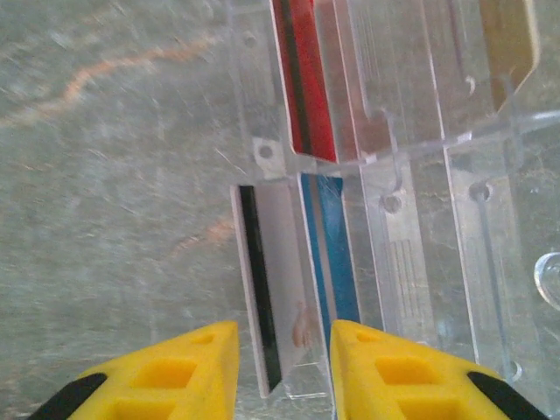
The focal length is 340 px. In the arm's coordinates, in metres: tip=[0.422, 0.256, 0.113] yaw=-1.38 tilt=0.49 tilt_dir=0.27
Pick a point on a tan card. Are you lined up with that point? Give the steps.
Tan card: at (507, 45)
Where the gripper would land: (291, 282)
Error right in the image ≈ 0.118 m
Error up in the image ≈ 0.126 m
Image right, in the arm's axes = (cos(yaw), sin(yaw)) = (cos(-1.38), sin(-1.38)) = (0.190, -0.982)
Image up, in the arm's axes = (-sin(yaw), cos(yaw)) = (0.982, 0.190)
Move = error right × image right + error up × image up = 0.118 × (0.190, -0.982) + 0.126 × (0.982, 0.190) = (0.146, -0.092) m
Goal = tip + move = (0.422, 0.256) + (0.146, -0.092) = (0.568, 0.164) m
Length of the move = √(0.146² + (-0.092)²) = 0.173 m
Lined up (within 0.02 m)? 0.173 ≥ 0.02, so no
